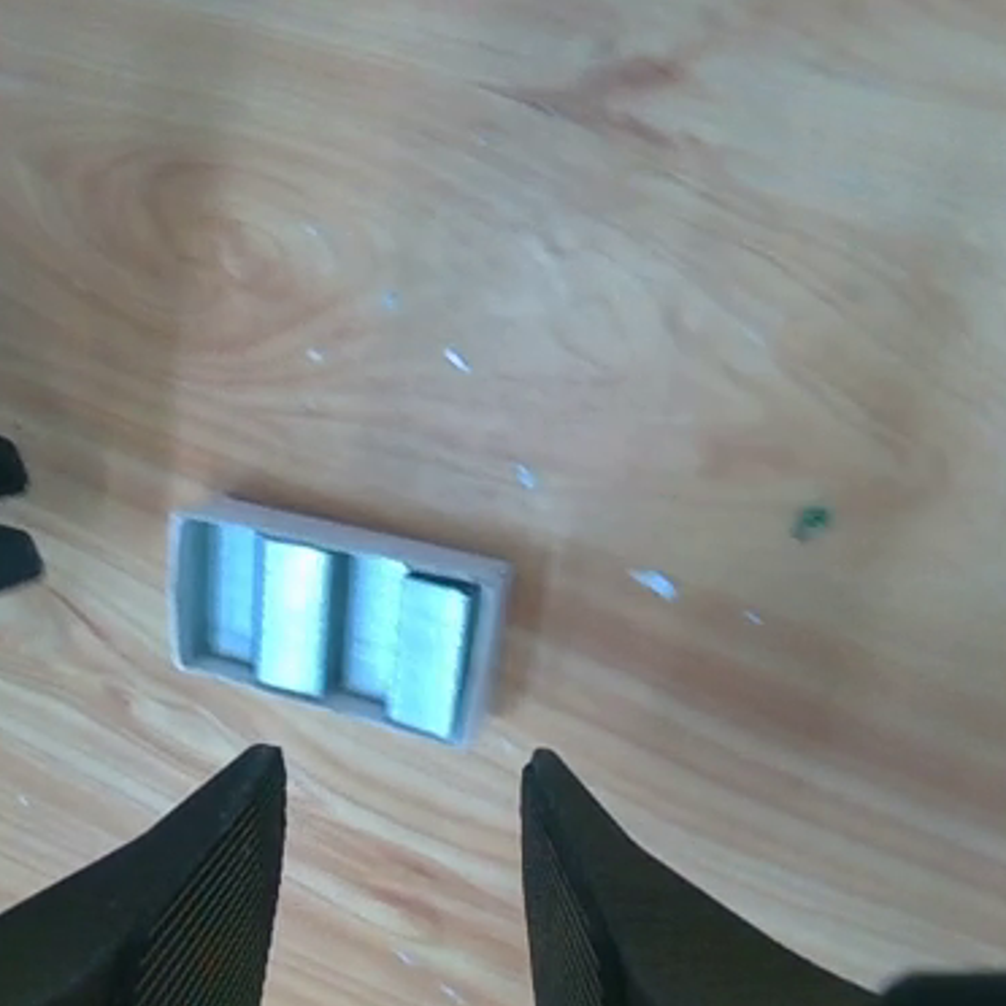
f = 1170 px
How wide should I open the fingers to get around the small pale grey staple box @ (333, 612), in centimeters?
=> approximately 3.1 cm
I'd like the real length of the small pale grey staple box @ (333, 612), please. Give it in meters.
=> approximately 0.058 m
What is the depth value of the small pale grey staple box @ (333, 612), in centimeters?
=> approximately 19.3 cm
